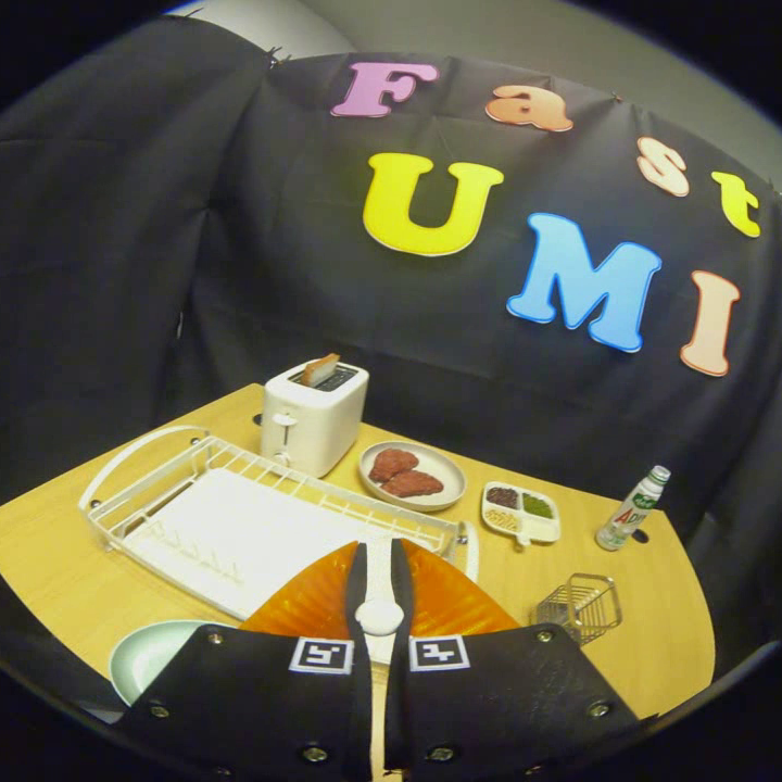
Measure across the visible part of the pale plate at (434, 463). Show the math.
Real size ≈ 20.3 cm
Edge pixels: (359, 458), (462, 493)
Apparent size = √((462 - 359)² + (493 - 458)²) = 109 px
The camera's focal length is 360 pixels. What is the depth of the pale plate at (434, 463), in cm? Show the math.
Depth = focal length · real size / apparent size = 360 · 20.3 / 109 = 67.0 cm
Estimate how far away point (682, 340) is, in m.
0.649
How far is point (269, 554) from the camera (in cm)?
38.9
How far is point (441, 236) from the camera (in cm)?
72.9
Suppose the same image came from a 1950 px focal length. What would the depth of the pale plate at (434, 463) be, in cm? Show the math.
Depth = focal length · real size / apparent size = 1950 · 20.3 / 109 = 363.2 cm
